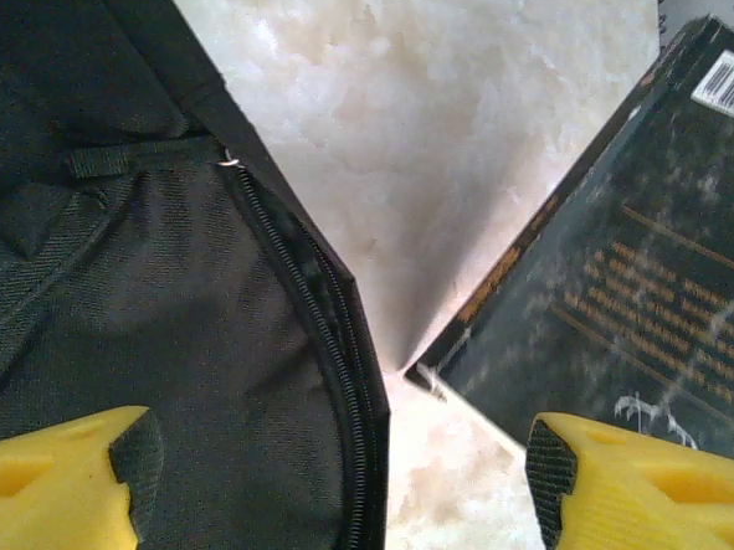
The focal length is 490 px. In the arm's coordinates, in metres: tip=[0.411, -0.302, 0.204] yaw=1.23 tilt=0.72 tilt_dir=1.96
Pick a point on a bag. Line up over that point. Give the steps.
Bag: pixel (139, 258)
Spot straight below the gripper: (188, 348)
Gap right in the picture ≈ -0.017 m
Gap up in the picture ≈ 0.033 m
Picture right, in the arm's axes = (cos(yaw), sin(yaw)) = (cos(1.23), sin(1.23)) = (0.334, 0.942)
Picture up, in the arm's axes = (-sin(yaw), cos(yaw)) = (-0.942, 0.334)
Move = gap right × picture right + gap up × picture up = -0.017 × (0.334, 0.942) + 0.033 × (-0.942, 0.334) = (-0.037, -0.005) m
New position = tip + move = (0.411, -0.302) + (-0.037, -0.005) = (0.374, -0.307) m
Distance to move = √((-0.037)² + (-0.005)²) = 0.037 m
Already lined up (within 0.02 m)? 0.037 ≥ 0.02, so no
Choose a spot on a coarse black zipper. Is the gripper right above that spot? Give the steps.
Coarse black zipper: pixel (360, 482)
Spot straight below the gripper: (188, 348)
Gap right in the picture ≈ 0.061 m
Gap up in the picture ≈ -0.056 m
Picture right, in the arm's axes = (cos(yaw), sin(yaw)) = (cos(1.23), sin(1.23)) = (0.334, 0.942)
Picture up, in the arm's axes = (-sin(yaw), cos(yaw)) = (-0.942, 0.334)
Move = gap right × picture right + gap up × picture up = 0.061 × (0.334, 0.942) + (-0.056) × (-0.942, 0.334) = (0.073, 0.039) m
New position = tip + move = (0.411, -0.302) + (0.073, 0.039) = (0.484, -0.263) m
Distance to move = √(0.073² + 0.039²) = 0.083 m
Lined up (within 0.02 m)? 0.083 ≥ 0.02, so no
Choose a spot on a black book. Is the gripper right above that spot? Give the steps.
Black book: pixel (609, 317)
Spot straight below the gripper: (188, 348)
Gap right in the picture ≈ 0.141 m
Gap up in the picture ≈ 0.011 m
Picture right, in the arm's axes = (cos(yaw), sin(yaw)) = (cos(1.23), sin(1.23)) = (0.334, 0.942)
Picture up, in the arm's axes = (-sin(yaw), cos(yaw)) = (-0.942, 0.334)
Move = gap right × picture right + gap up × picture up = 0.141 × (0.334, 0.942) + 0.011 × (-0.942, 0.334) = (0.037, 0.136) m
New position = tip + move = (0.411, -0.302) + (0.037, 0.136) = (0.448, -0.166) m
Distance to move = √(0.037² + 0.136²) = 0.141 m
Lined up (within 0.02 m)? 0.141 ≥ 0.02, so no
